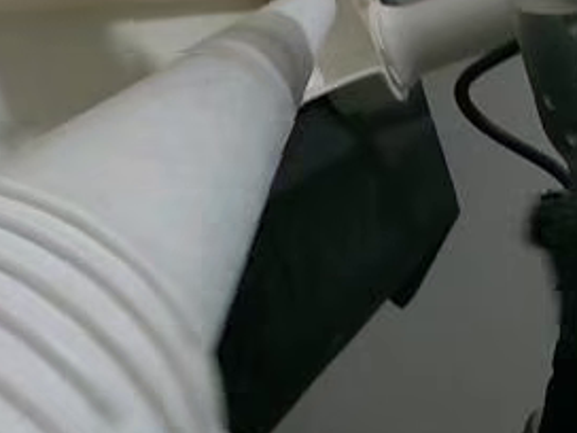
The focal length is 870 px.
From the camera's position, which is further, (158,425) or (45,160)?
(45,160)

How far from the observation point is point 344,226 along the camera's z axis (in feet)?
1.233

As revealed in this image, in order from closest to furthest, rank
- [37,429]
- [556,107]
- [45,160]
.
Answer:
[37,429]
[45,160]
[556,107]

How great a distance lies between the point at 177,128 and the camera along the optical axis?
0.122 m

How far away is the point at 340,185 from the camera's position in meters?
0.386

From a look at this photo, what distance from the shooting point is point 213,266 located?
101 millimetres

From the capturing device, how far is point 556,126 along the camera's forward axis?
0.778 feet

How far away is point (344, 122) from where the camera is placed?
42.0 cm

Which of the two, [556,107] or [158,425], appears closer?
[158,425]

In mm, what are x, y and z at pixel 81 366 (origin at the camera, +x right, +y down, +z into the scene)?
(-15, 10, 62)

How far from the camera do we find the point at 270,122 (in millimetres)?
167

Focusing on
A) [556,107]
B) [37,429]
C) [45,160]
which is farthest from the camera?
[556,107]

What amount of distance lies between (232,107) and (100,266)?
76 millimetres

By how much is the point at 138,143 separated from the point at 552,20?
0.452ft

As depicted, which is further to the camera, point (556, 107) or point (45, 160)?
point (556, 107)

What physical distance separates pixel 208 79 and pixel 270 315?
0.149 meters

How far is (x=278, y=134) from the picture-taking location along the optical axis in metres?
0.172

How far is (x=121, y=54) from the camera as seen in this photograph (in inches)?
9.68

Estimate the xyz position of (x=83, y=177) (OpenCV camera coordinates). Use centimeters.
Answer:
(-2.2, -0.4, 9.2)

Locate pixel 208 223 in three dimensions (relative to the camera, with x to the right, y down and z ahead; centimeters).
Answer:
(-1.0, 0.1, 10.6)

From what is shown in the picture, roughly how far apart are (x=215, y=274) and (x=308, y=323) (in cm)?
21.4
